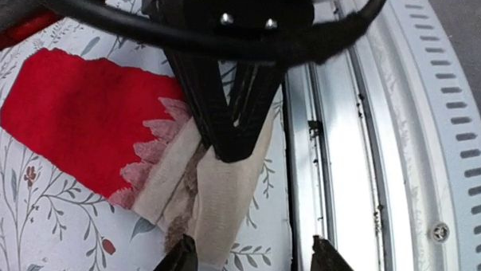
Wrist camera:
<question>Is the closest approach of the TCP's axis to the beige cuff at pixel (x=210, y=206) within 2 inches? Return a boolean.</question>
<answer>True</answer>
<question>What left/right and up/down correction puts the metal rail at pixel (x=334, y=166) dead ahead of the jaws?</question>
<answer>Right 1.7 inches; up 0.2 inches</answer>
<question>The metal rail at pixel (x=334, y=166): still ahead of the fingertips after they advance 1 inch in the direction they face? Return a boolean.</question>
<answer>True</answer>
